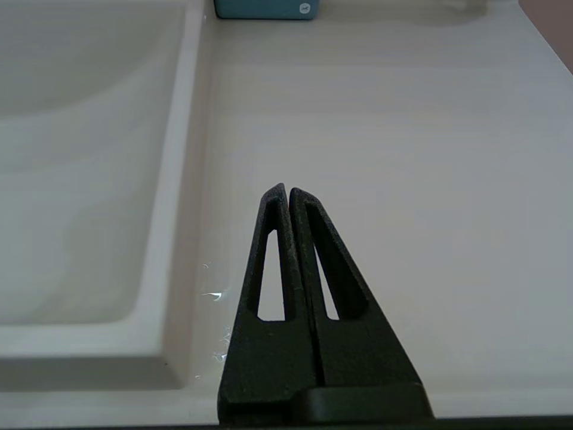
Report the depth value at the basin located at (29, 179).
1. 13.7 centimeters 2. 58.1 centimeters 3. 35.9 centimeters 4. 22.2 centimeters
3

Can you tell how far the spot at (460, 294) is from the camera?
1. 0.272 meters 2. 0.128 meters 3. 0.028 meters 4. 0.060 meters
1

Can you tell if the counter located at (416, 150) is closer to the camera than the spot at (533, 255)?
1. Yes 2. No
2

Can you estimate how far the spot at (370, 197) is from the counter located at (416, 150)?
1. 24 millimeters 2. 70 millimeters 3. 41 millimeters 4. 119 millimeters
2

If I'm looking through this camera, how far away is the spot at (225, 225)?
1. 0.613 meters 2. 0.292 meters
2

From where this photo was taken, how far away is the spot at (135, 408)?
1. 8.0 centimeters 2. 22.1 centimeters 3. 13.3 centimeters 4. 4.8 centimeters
2

